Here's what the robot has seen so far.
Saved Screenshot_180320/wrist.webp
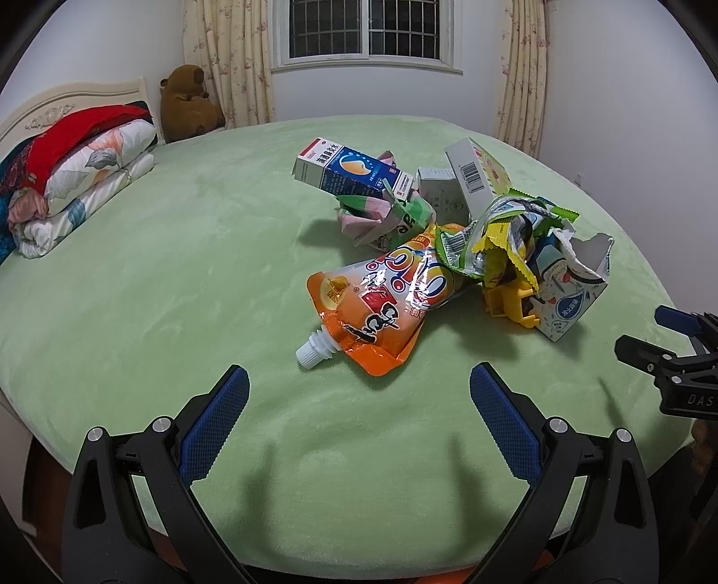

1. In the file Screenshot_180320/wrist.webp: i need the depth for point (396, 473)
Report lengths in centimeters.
12.1
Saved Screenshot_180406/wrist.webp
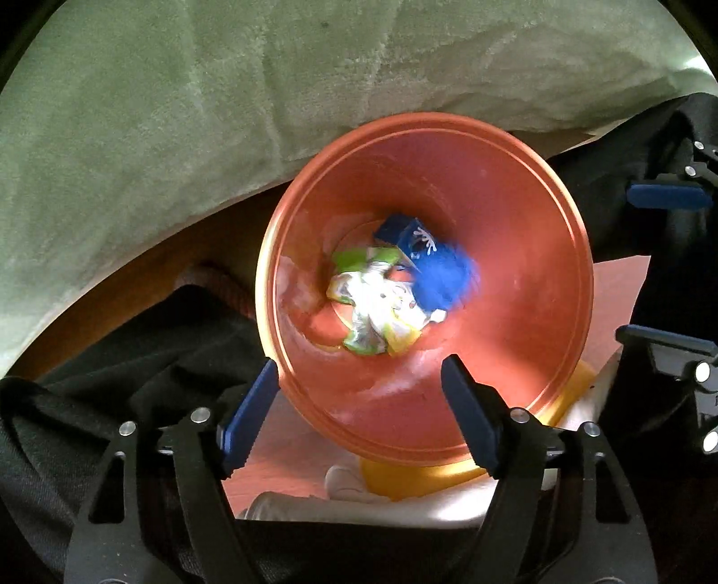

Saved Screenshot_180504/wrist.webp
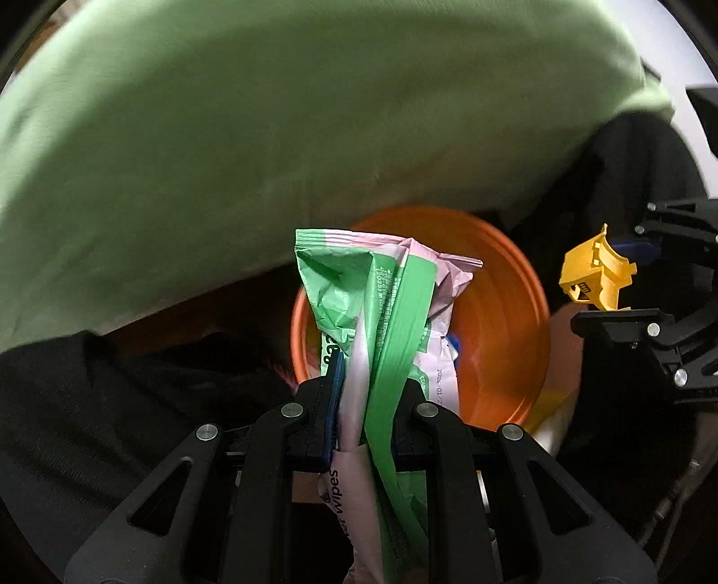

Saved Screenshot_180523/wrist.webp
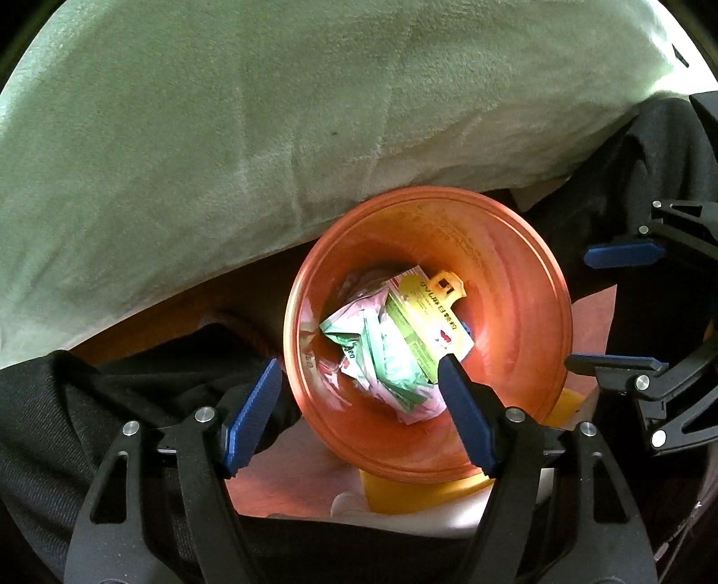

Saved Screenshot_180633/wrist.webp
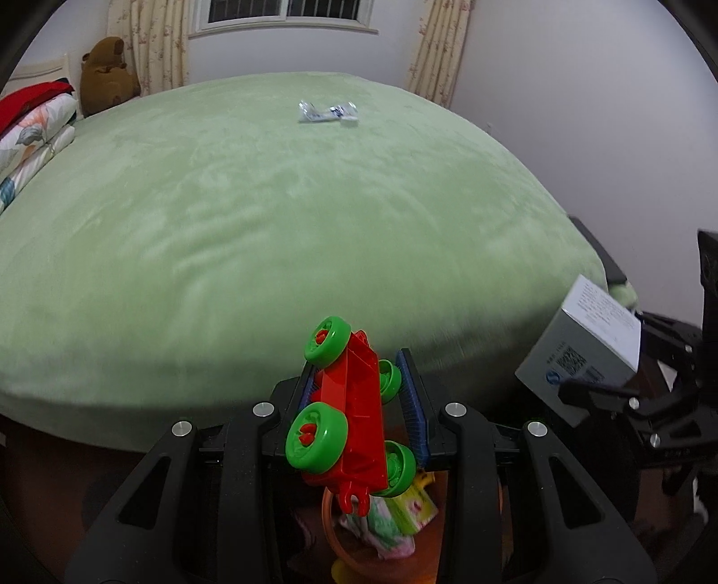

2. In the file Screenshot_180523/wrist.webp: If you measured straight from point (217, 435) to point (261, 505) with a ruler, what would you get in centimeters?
52.6
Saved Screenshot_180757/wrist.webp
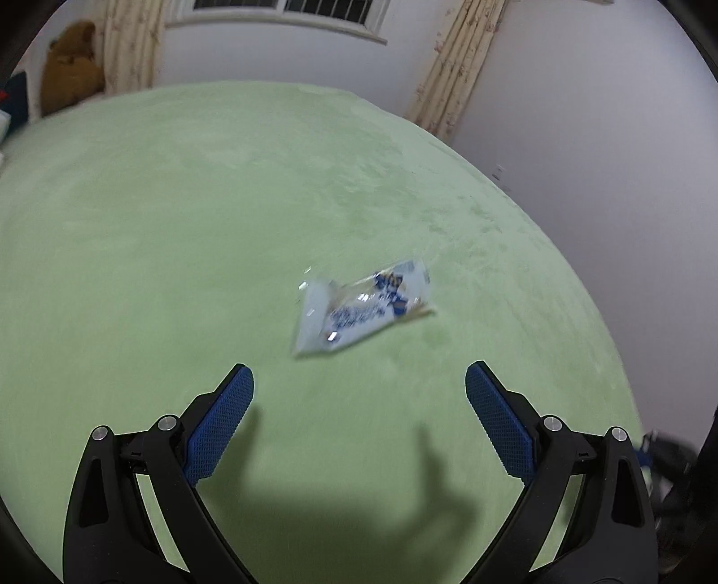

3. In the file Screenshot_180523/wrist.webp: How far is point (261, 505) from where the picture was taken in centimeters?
39.7
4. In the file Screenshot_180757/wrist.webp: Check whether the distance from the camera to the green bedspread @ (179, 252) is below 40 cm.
yes
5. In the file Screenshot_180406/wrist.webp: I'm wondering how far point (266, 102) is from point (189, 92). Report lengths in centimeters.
3.7
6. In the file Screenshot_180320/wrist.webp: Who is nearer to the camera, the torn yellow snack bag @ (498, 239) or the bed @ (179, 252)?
torn yellow snack bag
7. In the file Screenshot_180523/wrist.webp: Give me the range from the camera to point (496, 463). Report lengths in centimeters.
5.9
